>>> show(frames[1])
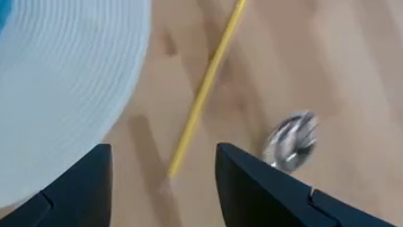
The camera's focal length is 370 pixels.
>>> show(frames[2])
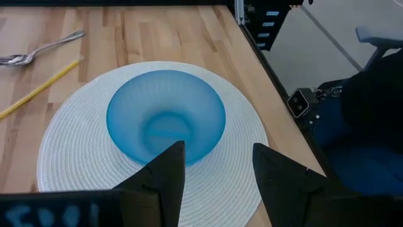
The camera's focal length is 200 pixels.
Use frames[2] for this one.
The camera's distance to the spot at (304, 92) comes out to 38 cm.
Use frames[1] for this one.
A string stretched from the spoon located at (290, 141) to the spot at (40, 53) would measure 24 cm.
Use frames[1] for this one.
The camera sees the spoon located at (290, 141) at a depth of 35 cm.
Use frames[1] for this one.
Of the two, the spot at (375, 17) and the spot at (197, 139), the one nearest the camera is the spot at (197, 139).
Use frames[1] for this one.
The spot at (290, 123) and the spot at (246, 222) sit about 27 cm from each other.
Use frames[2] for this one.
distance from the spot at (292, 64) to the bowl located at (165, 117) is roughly 183 cm
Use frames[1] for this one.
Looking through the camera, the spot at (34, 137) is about 30 cm away.
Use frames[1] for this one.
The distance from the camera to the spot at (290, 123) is 35 cm.
